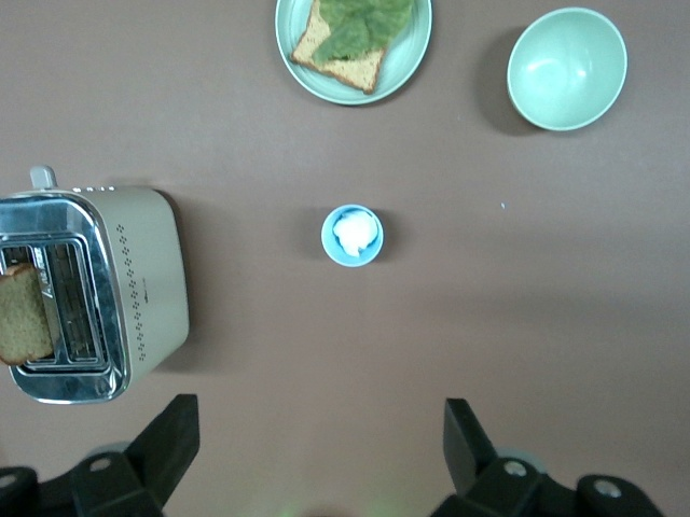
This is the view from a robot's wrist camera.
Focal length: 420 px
depth order point (442, 38) vs point (658, 433) - farther: point (658, 433)
point (135, 444) observed depth: 11.6 centimetres
distance from point (208, 157) to point (277, 402): 39.1 centimetres
point (408, 373) ↔ point (442, 38) distance: 47.2 centimetres
